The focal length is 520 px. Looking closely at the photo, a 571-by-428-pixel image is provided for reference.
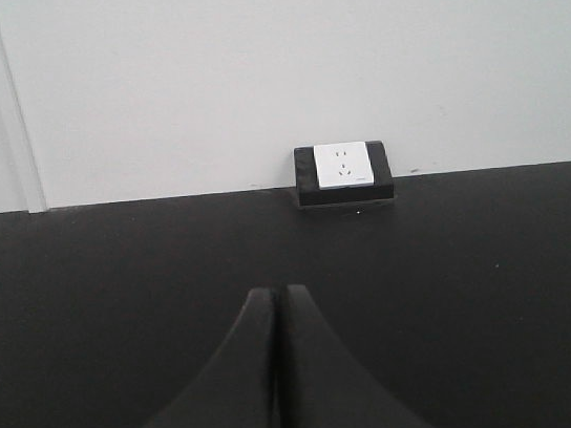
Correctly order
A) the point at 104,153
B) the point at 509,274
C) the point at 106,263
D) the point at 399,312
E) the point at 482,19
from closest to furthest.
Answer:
the point at 399,312, the point at 509,274, the point at 106,263, the point at 482,19, the point at 104,153

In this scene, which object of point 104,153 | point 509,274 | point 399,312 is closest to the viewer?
point 399,312

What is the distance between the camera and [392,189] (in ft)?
2.571

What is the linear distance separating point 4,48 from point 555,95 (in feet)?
2.791

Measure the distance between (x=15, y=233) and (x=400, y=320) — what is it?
0.583 metres

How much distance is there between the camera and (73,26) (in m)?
0.742

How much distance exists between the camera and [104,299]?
1.933ft

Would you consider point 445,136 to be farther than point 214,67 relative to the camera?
Yes

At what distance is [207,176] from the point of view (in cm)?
85.4

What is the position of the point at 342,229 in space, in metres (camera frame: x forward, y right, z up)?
(0.707, 0.078, -0.021)

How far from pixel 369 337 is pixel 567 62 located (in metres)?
0.593

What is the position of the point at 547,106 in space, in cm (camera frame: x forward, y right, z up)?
(83.6, 42.1, 17.4)

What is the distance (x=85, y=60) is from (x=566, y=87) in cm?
74.9

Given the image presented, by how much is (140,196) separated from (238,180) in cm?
16.7

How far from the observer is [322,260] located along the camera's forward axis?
24.90 inches

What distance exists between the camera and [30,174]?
0.825 metres

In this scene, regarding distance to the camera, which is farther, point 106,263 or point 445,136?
point 445,136

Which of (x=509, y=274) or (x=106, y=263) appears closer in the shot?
(x=509, y=274)

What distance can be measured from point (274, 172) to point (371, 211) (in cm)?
19.1

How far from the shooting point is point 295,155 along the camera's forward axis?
0.823 metres

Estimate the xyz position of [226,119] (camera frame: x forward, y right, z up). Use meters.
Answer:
(0.815, -0.095, 0.152)

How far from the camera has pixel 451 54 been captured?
791 millimetres

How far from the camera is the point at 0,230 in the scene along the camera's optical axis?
2.570ft
